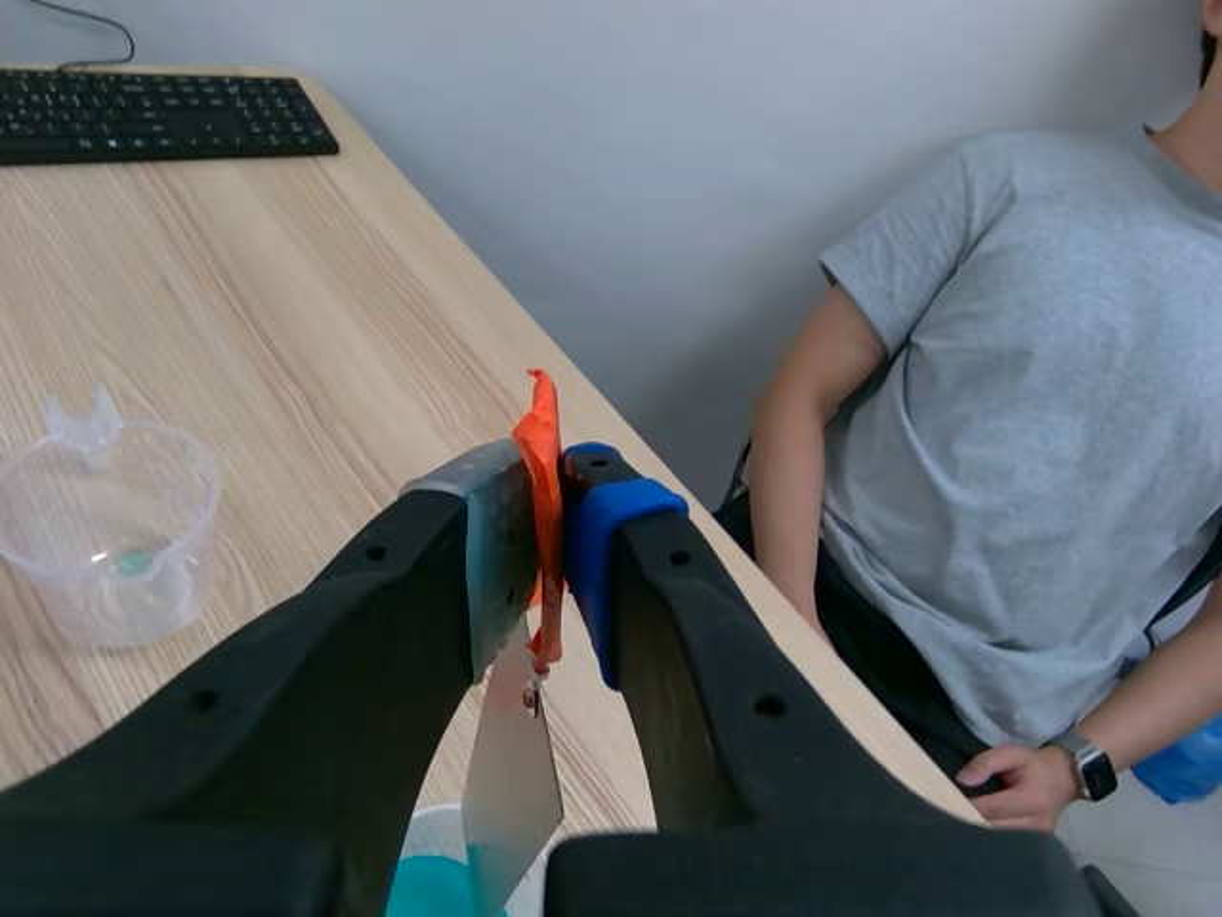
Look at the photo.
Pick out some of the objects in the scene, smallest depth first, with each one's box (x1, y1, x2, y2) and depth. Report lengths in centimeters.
- clear plastic cup: [0, 390, 220, 648], 41.5 cm
- black keyboard: [0, 69, 340, 164], 59.2 cm
- smartwatch: [1048, 732, 1119, 802], 70.9 cm

